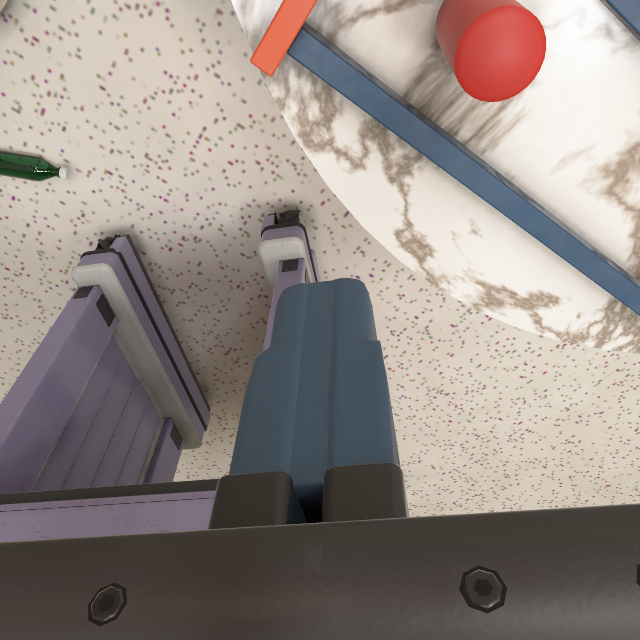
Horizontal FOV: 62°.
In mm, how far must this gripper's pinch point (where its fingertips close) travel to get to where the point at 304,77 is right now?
375

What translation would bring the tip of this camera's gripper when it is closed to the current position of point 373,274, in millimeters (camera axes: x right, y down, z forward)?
(145, -132, 1356)

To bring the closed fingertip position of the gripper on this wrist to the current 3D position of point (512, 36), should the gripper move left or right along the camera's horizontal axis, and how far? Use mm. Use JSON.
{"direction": "right", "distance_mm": 114}

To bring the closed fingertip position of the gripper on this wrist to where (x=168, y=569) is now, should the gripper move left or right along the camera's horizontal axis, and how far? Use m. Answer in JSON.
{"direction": "left", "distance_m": 0.022}

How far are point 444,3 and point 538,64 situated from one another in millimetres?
108

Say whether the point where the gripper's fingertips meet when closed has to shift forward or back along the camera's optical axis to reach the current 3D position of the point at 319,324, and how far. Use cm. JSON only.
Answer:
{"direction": "back", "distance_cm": 2.4}

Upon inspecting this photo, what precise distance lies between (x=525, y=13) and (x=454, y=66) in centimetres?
4.8

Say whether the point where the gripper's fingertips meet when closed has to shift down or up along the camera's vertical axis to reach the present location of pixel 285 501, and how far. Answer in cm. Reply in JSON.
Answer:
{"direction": "down", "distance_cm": 2.1}

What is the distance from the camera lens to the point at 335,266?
4.842 feet

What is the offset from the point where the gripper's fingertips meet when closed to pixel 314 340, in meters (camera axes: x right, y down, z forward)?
(-0.005, -0.001, -0.027)

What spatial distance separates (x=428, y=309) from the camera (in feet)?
5.110

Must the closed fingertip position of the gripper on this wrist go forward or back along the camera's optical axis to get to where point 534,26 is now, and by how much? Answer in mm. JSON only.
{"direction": "forward", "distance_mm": 190}

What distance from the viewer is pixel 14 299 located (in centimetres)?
160.4

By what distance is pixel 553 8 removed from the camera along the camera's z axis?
1.325 feet

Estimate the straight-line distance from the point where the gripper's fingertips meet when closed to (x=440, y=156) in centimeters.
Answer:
36.8

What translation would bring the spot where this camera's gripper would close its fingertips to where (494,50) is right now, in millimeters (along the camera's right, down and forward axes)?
(104, -172, 200)

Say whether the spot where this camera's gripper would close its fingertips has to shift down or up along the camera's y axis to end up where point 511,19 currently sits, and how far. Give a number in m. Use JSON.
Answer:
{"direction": "up", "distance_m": 0.185}

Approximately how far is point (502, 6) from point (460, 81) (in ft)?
0.151

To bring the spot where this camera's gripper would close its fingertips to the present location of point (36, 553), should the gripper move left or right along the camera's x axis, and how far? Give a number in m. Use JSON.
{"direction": "left", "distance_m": 0.041}

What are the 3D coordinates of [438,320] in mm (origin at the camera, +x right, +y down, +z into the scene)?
(351, 1, 1582)
